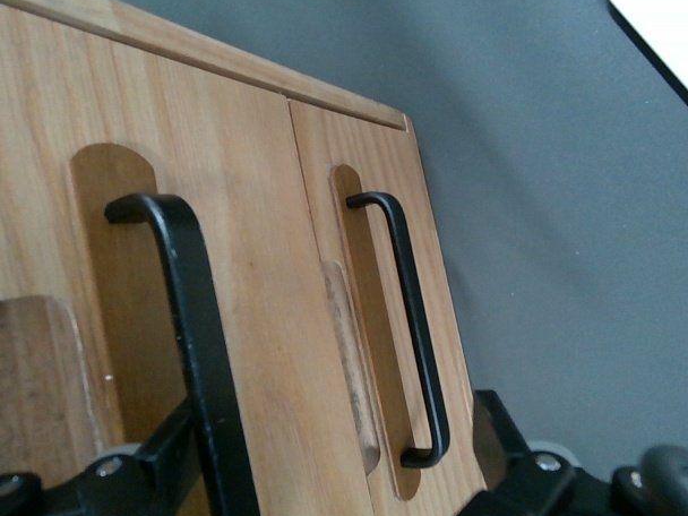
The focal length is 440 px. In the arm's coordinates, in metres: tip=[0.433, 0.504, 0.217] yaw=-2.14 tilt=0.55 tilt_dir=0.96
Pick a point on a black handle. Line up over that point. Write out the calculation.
Black handle: at (415, 457)
Spot straight below the gripper: (510, 285)
Gap right in the image ~ -0.021 m
Gap up in the image ~ -0.084 m
Image right, in the arm's axes = (cos(yaw), sin(yaw)) = (cos(-2.14), sin(-2.14)) = (-0.539, -0.842)
Image up, in the arm's axes = (-sin(yaw), cos(yaw)) = (0.842, -0.539)
Move = gap right * image right + gap up * image up = -0.021 * (-0.539, -0.842) + (-0.084) * (0.842, -0.539) = (-0.059, 0.063) m
Goal = tip + move = (0.433, 0.504) + (-0.059, 0.063) = (0.374, 0.567) m
Distance to move = sqrt((-0.059)**2 + 0.063**2) = 0.086 m
Lined up before the move (within 0.02 m)? 0.086 >= 0.02, so no
